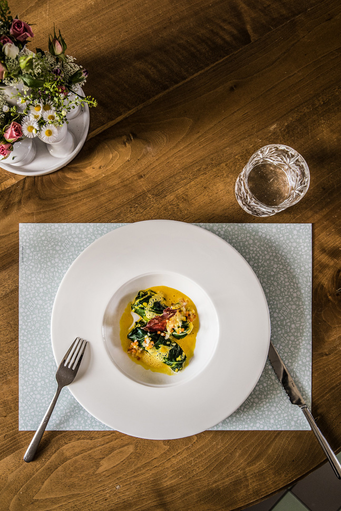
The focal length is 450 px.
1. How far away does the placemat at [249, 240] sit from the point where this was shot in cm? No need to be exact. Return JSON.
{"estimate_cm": 65}
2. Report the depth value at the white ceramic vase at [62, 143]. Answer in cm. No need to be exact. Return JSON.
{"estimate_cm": 60}
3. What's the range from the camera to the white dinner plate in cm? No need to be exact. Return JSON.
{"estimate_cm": 61}
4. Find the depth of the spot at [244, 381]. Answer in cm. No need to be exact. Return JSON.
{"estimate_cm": 60}
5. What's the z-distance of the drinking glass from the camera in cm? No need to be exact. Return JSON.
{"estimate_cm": 65}
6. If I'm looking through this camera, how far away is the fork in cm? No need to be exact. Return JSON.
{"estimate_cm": 61}
